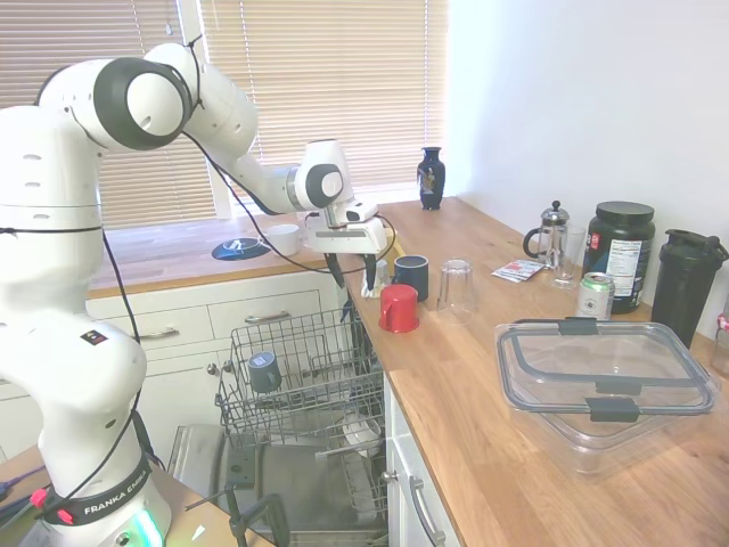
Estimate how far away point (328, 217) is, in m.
0.961
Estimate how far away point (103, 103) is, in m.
0.484
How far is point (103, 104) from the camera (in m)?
0.485
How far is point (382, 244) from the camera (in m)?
0.968
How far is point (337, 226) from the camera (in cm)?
98.0
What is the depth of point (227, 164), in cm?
76.4
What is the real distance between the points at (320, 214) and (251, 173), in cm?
18.2
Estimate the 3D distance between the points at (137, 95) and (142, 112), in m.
0.018
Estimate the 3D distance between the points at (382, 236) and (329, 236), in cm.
12.9
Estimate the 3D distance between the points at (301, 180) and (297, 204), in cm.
5.0
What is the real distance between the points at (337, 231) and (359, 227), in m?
0.070
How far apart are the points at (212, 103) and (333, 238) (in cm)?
44.5
